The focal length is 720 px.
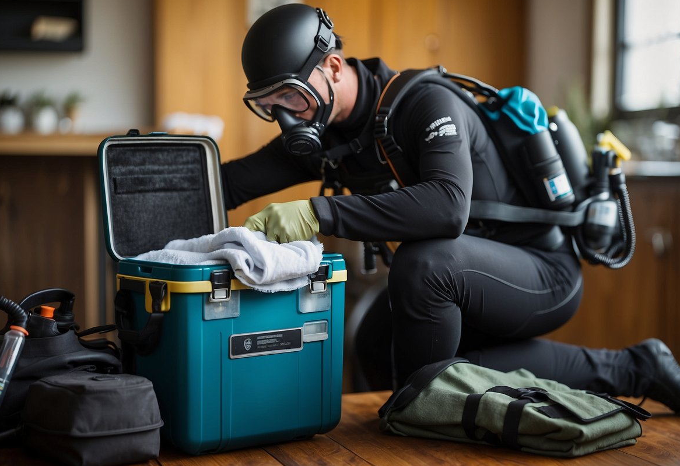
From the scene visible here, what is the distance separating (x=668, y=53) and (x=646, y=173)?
1.13m

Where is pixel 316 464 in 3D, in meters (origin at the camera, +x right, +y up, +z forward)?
(-0.04, -0.40, 1.25)

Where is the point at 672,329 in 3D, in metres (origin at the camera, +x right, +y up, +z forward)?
(1.21, -0.35, 2.62)

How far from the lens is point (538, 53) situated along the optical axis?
13.5 feet

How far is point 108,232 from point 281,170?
494 millimetres

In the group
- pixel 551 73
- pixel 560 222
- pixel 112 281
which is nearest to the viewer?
pixel 560 222

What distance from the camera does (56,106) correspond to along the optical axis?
3549 mm

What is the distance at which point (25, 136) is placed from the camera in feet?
9.42

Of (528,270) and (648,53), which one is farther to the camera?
(648,53)

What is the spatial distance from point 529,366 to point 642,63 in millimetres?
2523

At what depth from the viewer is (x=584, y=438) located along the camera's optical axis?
125 centimetres

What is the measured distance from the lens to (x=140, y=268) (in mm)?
1334

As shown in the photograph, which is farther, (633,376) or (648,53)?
(648,53)

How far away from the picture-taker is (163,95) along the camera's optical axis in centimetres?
351

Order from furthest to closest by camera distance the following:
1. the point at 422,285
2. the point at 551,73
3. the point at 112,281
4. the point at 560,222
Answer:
the point at 551,73
the point at 112,281
the point at 560,222
the point at 422,285

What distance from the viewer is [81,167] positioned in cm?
337

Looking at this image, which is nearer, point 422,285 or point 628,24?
point 422,285

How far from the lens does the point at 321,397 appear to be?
1.37 metres

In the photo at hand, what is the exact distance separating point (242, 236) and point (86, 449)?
42 centimetres

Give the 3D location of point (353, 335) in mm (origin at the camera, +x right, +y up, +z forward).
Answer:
(47, -353, 2486)

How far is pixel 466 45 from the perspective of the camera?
13.1ft

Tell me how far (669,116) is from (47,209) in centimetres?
293

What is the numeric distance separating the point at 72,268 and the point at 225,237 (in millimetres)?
2377
